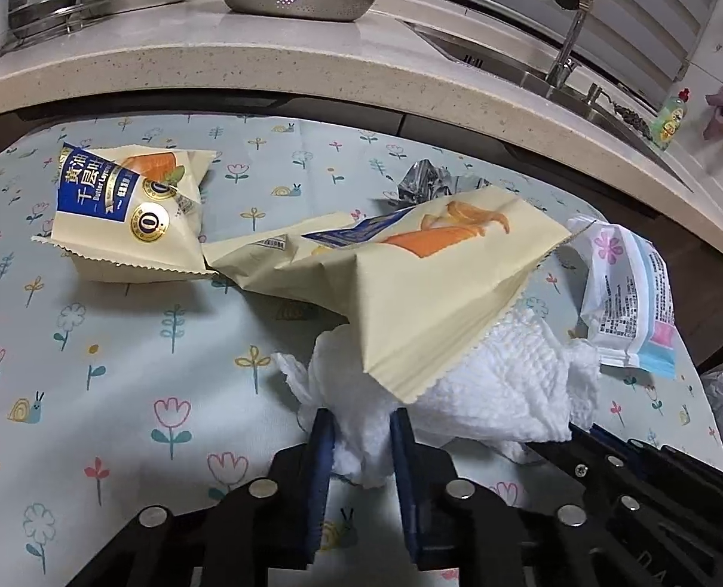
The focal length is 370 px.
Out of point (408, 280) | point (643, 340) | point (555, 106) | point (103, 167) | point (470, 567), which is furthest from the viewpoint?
point (555, 106)

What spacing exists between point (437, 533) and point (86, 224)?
0.509 feet

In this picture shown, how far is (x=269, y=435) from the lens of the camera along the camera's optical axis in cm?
12.4

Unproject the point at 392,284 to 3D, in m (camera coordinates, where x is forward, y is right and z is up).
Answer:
(0.093, 0.008, 0.002)

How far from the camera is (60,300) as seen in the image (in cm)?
13.7

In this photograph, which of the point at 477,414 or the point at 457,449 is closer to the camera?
the point at 477,414

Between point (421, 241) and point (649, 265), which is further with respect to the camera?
point (649, 265)

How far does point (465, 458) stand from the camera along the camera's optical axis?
0.134 meters

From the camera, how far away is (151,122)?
10.21 inches

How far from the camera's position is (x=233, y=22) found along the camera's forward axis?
0.307 meters

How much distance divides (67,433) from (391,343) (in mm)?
129

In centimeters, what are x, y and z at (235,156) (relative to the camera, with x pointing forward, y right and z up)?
(24.2, -9.0, 10.0)

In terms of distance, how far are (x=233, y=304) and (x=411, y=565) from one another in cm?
13.0

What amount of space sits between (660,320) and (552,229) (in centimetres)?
13.3

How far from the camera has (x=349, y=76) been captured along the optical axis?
0.266 metres

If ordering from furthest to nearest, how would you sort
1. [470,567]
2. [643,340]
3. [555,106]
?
[555,106] > [643,340] > [470,567]

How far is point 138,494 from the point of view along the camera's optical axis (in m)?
0.096

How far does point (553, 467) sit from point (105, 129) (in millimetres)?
403

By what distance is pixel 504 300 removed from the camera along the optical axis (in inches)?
3.86

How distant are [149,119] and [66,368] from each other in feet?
0.806

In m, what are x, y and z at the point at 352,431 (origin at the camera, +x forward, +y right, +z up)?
(0.111, -0.003, -0.044)

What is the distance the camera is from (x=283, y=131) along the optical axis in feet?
0.920

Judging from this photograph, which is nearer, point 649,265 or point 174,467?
point 174,467
